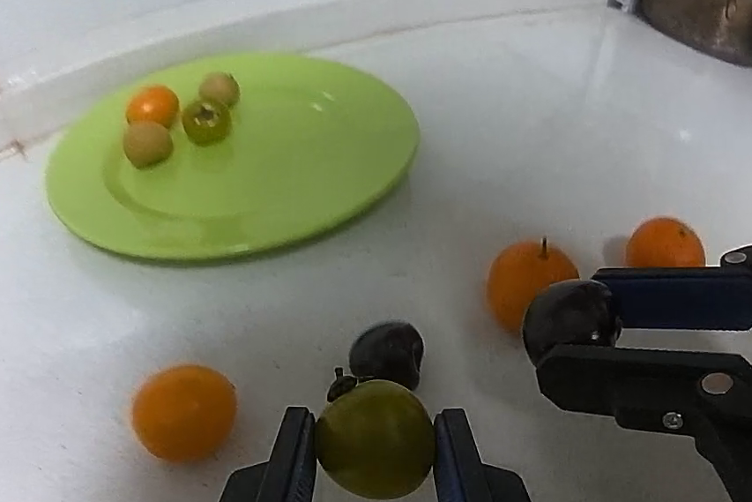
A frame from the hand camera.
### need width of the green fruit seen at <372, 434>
around 2.6 cm

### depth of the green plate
around 31.5 cm

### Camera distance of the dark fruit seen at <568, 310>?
around 14.0 cm

